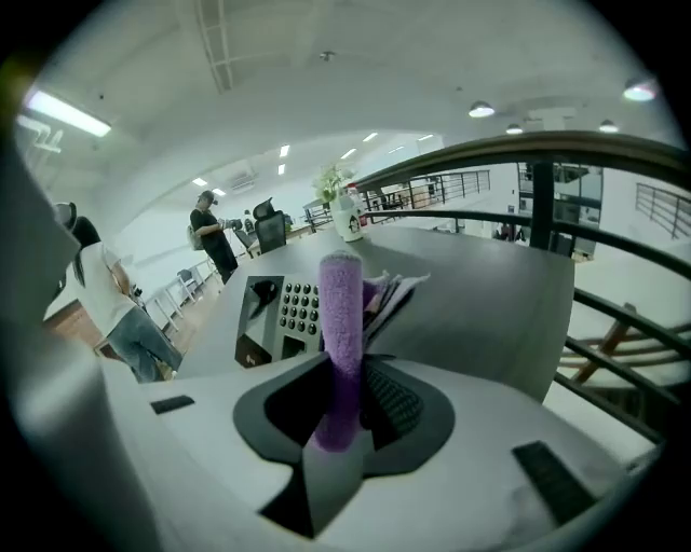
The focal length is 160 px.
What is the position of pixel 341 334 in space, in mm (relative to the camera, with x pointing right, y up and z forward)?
(-3, -39, 98)

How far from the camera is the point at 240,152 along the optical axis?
6.551 feet

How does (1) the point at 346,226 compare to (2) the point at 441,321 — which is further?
(1) the point at 346,226

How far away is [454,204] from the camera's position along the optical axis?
4.24m

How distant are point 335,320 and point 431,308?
6.93 inches

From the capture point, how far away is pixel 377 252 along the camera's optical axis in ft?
1.57

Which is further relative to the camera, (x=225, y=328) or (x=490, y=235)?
(x=490, y=235)

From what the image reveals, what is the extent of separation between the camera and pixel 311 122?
7.254 feet

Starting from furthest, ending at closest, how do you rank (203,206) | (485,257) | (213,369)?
(203,206) → (485,257) → (213,369)

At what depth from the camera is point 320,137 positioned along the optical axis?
241.6 centimetres

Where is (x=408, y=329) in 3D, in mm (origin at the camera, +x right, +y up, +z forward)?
(82, -75, 200)

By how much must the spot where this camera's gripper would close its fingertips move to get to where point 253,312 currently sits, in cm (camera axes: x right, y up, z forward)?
(-11.4, 0.1, 8.5)

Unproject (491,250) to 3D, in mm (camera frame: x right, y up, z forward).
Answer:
(335, 50, 301)

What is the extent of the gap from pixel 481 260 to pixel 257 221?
73.30 inches

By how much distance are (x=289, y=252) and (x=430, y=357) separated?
2.594 ft

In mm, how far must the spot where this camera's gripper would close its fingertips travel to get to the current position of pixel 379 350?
102

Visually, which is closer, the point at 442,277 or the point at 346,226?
the point at 442,277

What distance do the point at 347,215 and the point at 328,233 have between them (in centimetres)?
37.3

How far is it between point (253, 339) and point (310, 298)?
10.6cm

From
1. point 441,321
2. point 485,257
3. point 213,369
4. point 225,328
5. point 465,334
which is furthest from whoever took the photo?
point 225,328

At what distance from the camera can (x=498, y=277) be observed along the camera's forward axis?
22.1 centimetres

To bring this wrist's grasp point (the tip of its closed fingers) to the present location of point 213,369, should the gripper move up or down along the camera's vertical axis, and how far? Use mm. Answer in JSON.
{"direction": "down", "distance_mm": 120}

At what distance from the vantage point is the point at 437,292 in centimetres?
24.4

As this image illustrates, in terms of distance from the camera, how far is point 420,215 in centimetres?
67.1

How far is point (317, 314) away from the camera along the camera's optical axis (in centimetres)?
13.8

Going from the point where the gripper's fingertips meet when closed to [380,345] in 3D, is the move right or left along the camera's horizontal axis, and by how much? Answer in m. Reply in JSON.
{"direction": "right", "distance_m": 0.050}

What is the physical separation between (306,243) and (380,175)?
0.54 m
